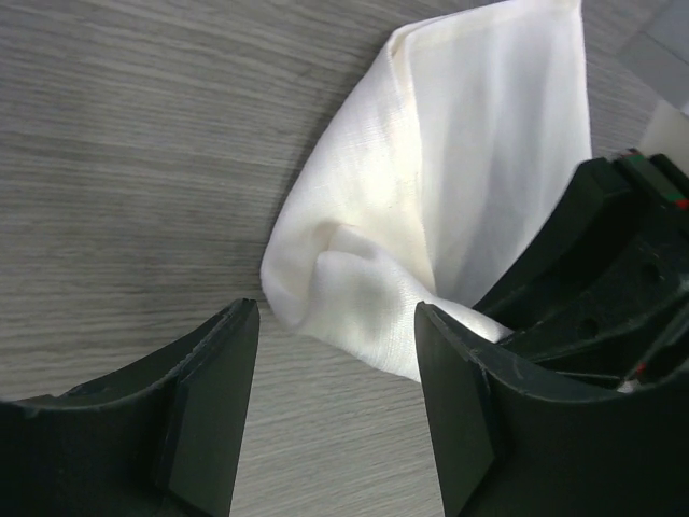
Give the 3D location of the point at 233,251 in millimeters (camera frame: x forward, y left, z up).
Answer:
(170, 45, 4)

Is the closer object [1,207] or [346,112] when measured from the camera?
[1,207]

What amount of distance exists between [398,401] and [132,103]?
18.3cm

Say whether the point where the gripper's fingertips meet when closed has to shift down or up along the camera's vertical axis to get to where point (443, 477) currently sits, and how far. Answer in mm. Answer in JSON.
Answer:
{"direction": "down", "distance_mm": 39}

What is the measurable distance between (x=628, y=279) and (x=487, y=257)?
10.1 cm

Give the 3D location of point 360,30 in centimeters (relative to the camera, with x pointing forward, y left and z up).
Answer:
(18.9, -0.7, 10.3)

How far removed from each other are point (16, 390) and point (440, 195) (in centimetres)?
19.6

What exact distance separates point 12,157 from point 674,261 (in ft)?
0.693

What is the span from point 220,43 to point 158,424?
0.142 metres

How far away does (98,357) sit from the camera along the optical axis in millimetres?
149

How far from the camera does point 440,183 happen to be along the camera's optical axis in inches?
8.74

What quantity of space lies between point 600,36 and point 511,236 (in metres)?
0.157

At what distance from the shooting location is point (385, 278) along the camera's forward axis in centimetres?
17.0

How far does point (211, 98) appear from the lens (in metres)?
0.159

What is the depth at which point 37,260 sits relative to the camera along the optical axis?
137mm

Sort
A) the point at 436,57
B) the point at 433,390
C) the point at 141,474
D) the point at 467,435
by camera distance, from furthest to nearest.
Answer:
1. the point at 436,57
2. the point at 433,390
3. the point at 467,435
4. the point at 141,474

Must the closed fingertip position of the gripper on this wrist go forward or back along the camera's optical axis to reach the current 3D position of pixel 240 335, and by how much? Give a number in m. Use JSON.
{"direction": "back", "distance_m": 0.027}

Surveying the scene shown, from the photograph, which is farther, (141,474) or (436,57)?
(436,57)

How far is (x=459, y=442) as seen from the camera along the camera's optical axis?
0.096m

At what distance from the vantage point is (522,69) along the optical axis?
241mm

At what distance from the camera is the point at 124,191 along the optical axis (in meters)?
0.148

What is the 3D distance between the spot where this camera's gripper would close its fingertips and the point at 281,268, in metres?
0.039

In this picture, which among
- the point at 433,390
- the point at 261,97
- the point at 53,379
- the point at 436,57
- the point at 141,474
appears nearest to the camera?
the point at 141,474

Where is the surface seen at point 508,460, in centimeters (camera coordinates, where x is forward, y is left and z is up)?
(6.9, -2.7, -3.3)

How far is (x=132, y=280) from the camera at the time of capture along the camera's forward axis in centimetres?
15.2

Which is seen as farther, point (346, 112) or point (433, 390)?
point (346, 112)

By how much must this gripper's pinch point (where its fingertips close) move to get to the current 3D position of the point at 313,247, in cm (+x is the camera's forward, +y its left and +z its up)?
(3.3, 1.0, 2.4)
